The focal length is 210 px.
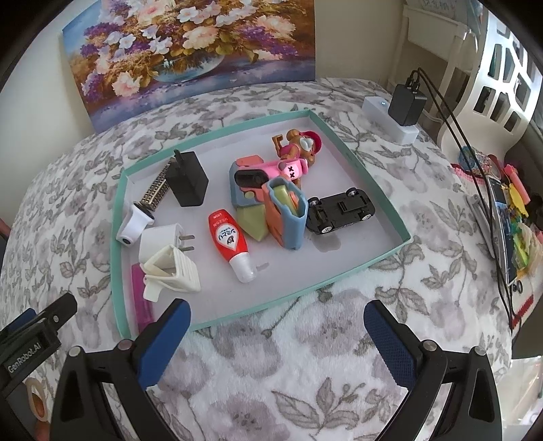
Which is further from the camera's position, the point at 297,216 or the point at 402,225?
the point at 402,225

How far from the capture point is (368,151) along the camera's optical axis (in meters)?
0.278

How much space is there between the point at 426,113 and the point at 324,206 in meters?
0.441

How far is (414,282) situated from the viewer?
0.177 metres

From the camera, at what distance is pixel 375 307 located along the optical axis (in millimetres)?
87

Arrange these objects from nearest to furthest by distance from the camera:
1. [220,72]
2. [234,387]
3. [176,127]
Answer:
[234,387] < [176,127] < [220,72]

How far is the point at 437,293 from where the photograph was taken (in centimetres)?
16.7

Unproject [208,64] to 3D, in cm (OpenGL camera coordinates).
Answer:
(-14.0, 35.1, -35.6)

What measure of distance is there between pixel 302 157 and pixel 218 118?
197 millimetres

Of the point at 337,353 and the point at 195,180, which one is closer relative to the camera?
the point at 337,353

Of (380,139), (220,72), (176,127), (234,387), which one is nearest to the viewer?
(234,387)

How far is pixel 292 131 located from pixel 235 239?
0.150 metres

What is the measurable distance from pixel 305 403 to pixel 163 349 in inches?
5.65

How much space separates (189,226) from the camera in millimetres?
221

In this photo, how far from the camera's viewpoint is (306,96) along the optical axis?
0.368 meters

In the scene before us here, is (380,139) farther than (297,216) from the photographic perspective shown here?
Yes

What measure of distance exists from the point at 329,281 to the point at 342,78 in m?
0.524

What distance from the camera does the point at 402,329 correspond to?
67 millimetres

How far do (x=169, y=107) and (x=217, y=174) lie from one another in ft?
0.979

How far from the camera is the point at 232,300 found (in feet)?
0.590

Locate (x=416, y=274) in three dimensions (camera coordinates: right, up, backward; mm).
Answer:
(157, -55, -181)

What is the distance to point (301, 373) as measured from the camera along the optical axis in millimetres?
143

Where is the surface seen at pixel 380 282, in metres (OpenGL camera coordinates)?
(0.109, -0.060, -0.181)
